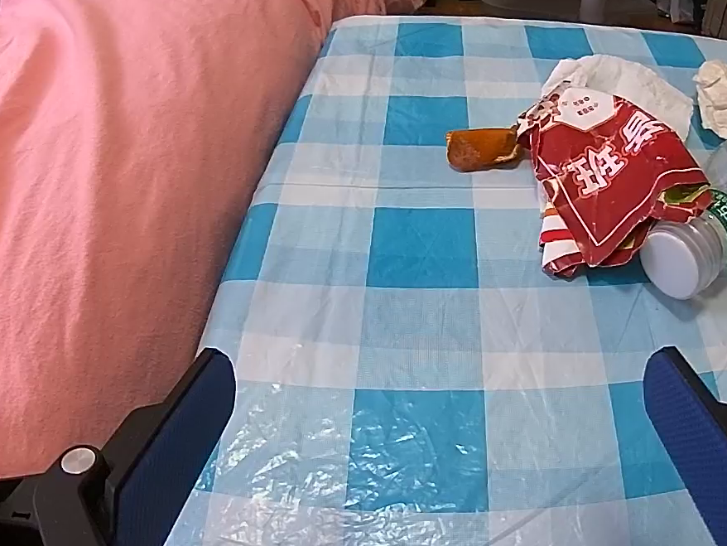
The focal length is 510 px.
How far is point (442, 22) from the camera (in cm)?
43.3
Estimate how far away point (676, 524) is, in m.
0.161
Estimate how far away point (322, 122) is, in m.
0.337
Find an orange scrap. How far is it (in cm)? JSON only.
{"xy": [482, 151], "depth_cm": 30.2}
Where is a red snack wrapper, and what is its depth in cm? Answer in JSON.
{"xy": [606, 178], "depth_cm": 26.0}
